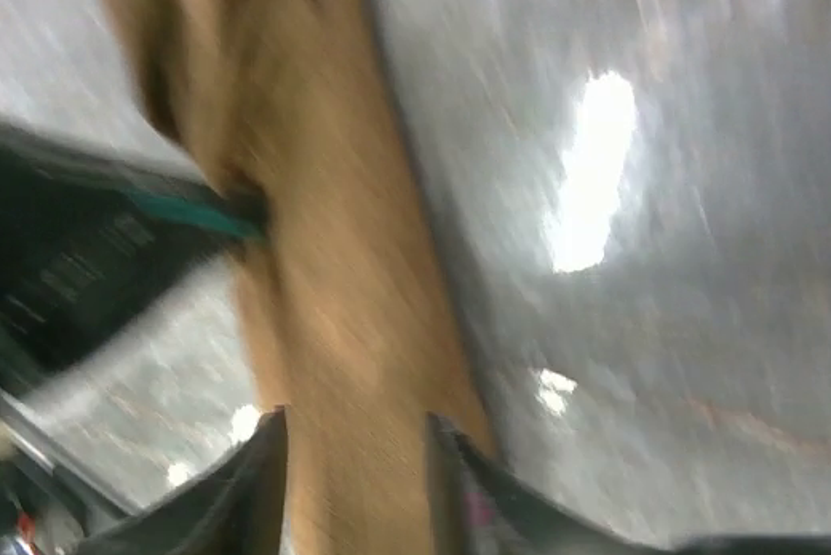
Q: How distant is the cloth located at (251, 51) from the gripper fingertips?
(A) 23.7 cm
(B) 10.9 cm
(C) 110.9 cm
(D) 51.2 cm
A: B
